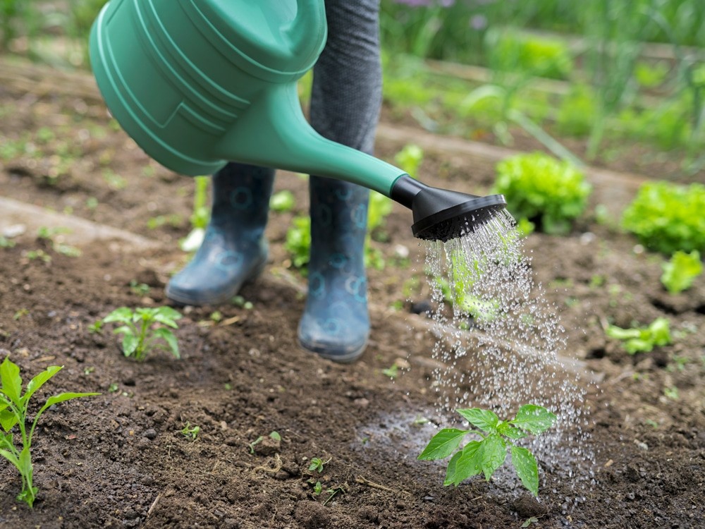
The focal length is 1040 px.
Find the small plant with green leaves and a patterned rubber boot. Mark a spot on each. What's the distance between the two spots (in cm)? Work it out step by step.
Small plant with green leaves: at (491, 445), depth ≈ 127.9 cm
Patterned rubber boot: at (337, 272), depth ≈ 163.5 cm
Gap in the image plane ≈ 28.7 cm
Depth gap = 163.5 - 127.9 = 35.6 cm
Straight-line distance = √(gap in the image plane² + depth gap²) = √(28.7² + 35.6²) = 45.7 cm
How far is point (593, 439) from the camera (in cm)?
145.8
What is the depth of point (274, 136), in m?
1.322
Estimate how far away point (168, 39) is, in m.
1.290
